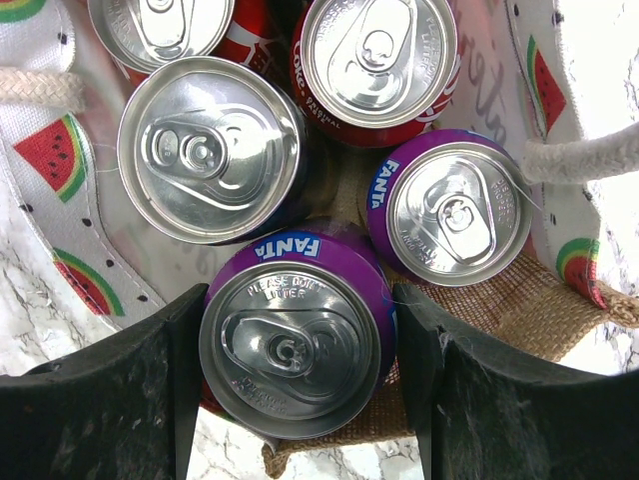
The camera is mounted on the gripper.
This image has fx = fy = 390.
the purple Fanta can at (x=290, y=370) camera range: 106 millimetres
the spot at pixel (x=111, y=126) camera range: 158 millimetres
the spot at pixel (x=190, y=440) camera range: 113 millimetres
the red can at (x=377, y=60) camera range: 135 millimetres
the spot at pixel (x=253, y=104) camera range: 113 millimetres
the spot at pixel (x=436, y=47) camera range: 135 millimetres
